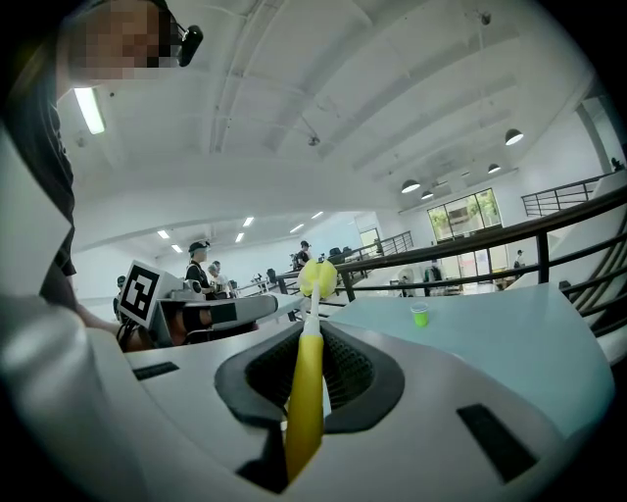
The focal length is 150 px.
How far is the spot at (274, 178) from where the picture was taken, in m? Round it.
2.80m
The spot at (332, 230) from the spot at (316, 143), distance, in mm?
3633mm
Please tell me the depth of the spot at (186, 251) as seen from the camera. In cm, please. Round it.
461cm
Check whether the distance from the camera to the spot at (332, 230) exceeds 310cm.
yes
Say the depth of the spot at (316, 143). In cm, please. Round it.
205cm
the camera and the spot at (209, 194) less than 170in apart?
yes
